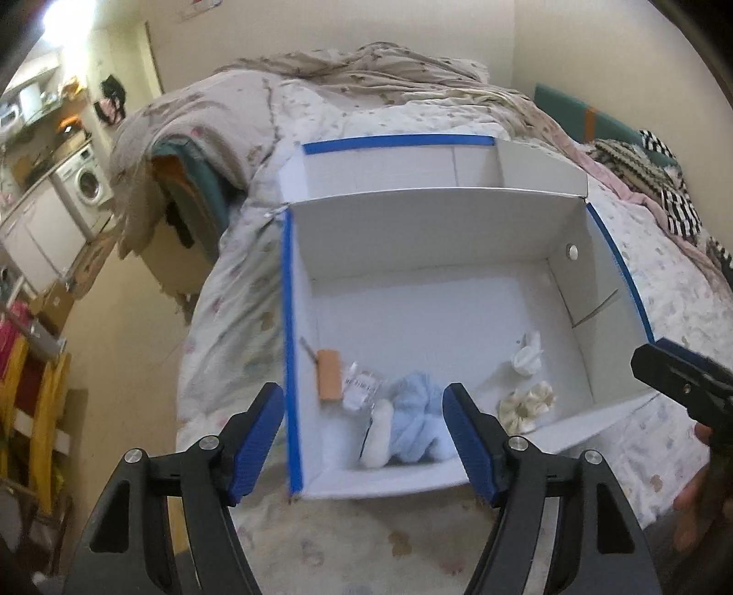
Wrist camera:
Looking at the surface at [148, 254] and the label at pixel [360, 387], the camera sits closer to the label at pixel [360, 387].
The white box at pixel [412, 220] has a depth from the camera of 26.4 cm.
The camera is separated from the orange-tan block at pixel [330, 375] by 26.9 cm.
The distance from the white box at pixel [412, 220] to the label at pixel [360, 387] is 17.2 cm.
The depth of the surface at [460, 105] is 81.5 cm.
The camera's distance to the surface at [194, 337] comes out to 33.2 cm.
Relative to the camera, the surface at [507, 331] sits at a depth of 29.9 cm.
